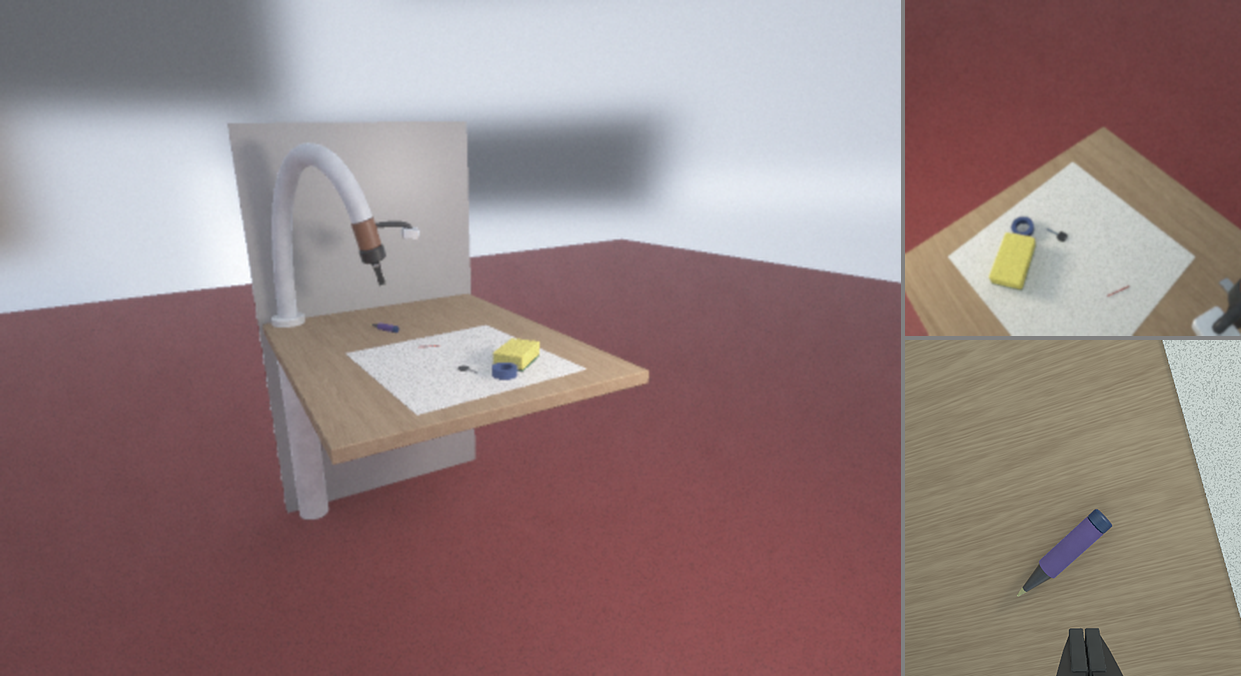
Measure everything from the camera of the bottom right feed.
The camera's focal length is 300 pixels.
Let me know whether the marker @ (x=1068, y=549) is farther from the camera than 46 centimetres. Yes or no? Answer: no
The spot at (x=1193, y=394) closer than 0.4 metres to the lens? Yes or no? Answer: yes
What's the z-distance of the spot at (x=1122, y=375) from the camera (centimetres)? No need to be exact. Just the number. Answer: 23
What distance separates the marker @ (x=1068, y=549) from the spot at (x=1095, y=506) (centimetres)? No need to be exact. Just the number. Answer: 4
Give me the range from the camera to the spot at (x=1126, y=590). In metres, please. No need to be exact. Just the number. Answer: 0.25
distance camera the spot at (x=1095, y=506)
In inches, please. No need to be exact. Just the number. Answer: 10
